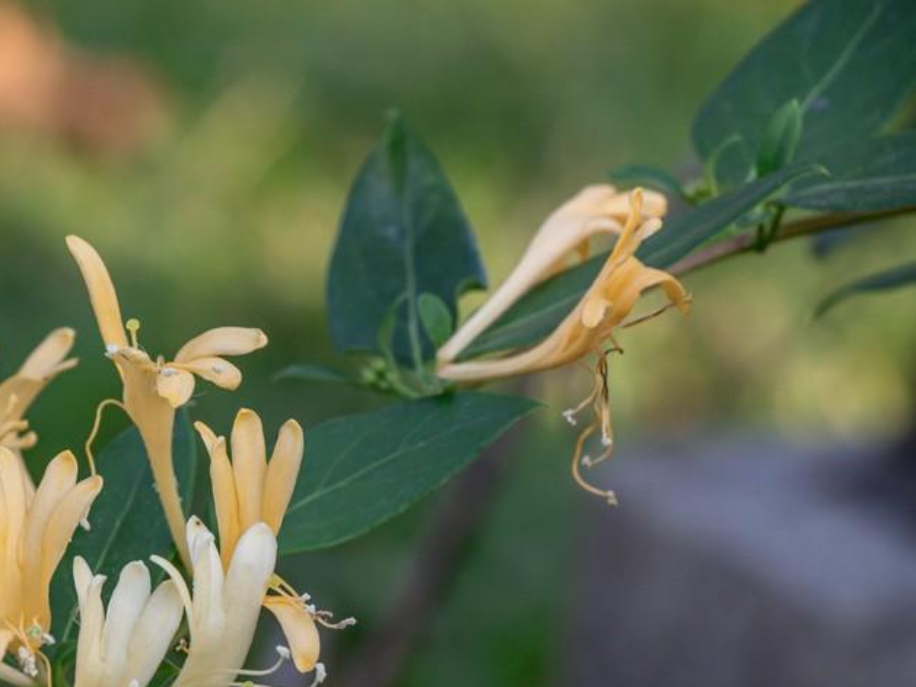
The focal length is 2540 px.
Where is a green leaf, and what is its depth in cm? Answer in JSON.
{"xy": [651, 254], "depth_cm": 31.1}
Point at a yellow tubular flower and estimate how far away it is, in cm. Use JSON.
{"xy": [159, 377], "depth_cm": 29.3}
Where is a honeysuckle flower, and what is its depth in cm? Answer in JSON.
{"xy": [228, 676], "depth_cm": 28.9}
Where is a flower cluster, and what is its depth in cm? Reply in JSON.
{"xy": [18, 575], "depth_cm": 29.1}
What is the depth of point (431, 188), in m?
0.36
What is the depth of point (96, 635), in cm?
28.5
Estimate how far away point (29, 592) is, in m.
0.29
